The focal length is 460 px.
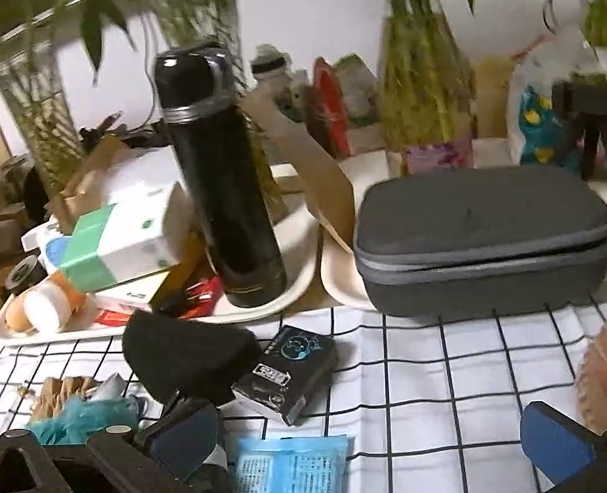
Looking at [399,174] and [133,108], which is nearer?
[399,174]

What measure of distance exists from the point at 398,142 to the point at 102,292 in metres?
0.36

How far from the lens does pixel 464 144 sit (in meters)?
0.49

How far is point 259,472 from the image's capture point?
28.0 centimetres

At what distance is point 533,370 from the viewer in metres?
0.30

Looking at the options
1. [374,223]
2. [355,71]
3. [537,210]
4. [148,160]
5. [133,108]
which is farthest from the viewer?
[133,108]

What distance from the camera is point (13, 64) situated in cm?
47.3

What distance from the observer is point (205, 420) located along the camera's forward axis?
0.385 feet

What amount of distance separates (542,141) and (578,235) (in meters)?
0.20

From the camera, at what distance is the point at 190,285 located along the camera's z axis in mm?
470

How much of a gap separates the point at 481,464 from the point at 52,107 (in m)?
0.62

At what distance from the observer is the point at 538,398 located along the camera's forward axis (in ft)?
0.93

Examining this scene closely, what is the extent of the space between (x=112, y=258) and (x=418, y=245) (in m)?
0.29

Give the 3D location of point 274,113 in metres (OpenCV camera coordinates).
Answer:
(-0.029, -0.125, 0.429)

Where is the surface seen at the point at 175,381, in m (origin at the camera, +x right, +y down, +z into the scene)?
(-0.102, 0.102, 0.345)

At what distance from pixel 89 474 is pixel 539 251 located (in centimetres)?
31.3

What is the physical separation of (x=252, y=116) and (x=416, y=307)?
211 millimetres

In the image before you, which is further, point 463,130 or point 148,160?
point 148,160

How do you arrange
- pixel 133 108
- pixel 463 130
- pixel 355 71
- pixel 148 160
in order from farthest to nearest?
pixel 133 108 → pixel 355 71 → pixel 148 160 → pixel 463 130

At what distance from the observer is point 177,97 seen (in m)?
0.33

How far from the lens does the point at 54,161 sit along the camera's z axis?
1.842 feet

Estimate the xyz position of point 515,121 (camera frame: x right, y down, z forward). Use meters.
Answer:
(0.237, -0.149, 0.483)

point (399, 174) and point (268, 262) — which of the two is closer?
point (268, 262)
